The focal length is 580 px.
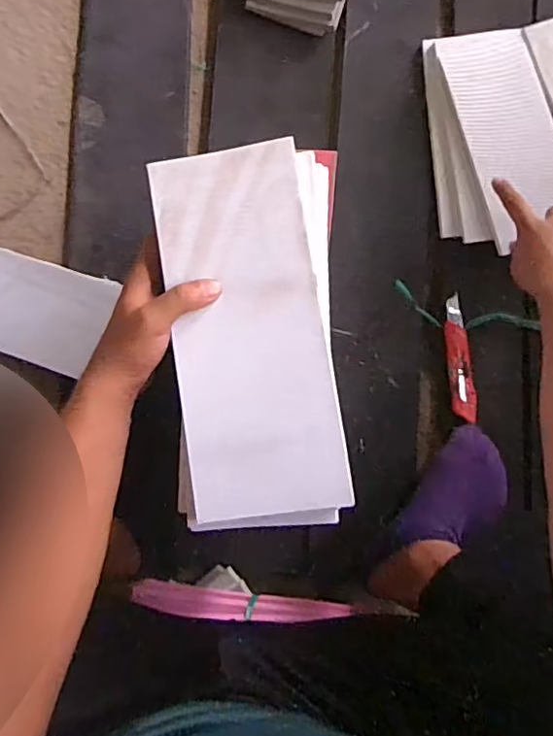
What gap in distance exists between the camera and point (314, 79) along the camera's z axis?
77.1cm

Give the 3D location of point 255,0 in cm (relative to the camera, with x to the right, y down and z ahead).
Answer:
(-2.9, -51.4, 75.6)

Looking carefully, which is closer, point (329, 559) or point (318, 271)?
point (318, 271)

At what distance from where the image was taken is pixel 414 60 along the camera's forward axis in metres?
0.786

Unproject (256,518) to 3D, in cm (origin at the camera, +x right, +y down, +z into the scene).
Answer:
(-1.6, 11.0, 44.4)

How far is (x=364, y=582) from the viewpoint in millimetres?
751

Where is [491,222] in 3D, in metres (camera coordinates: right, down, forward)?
(0.280, -0.191, 0.751)

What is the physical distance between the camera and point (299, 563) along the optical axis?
0.776 metres

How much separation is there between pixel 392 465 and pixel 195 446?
396 mm

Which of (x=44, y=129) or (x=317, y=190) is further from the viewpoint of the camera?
(x=44, y=129)

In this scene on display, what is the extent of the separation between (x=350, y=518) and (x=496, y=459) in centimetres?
20.0

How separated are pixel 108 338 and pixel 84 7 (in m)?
0.629

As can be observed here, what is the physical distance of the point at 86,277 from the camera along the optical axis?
31.75 inches

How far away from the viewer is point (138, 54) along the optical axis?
78.6 centimetres

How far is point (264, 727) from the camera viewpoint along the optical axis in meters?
0.433

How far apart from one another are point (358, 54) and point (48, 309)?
0.573m

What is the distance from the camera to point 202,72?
31.57 inches

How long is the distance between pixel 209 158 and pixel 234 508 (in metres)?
0.271

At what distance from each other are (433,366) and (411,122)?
13.48 inches

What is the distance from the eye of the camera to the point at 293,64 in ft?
2.545
